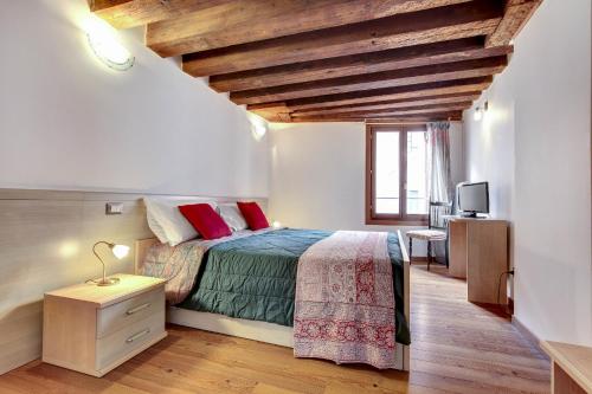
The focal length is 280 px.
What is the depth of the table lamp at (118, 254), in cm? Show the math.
Endpoints: (105, 240), (105, 285)
Real size ~ 30.2 cm
Size in pixels = 285 - 240 = 45 px
Distance = focal length * real size / size in pixels = 280 * 30.2 / 45 = 187.9 cm
